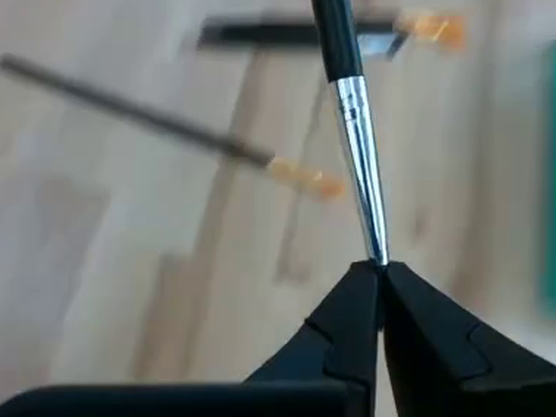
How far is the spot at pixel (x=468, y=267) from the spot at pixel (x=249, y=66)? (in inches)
approximately 7 in
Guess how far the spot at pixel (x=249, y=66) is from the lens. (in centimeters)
approximately 27 cm
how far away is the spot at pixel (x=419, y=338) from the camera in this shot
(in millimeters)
approximately 73 mm
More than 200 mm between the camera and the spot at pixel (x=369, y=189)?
no
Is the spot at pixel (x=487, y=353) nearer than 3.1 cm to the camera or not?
no
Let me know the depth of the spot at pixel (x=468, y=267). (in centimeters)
approximately 29 cm
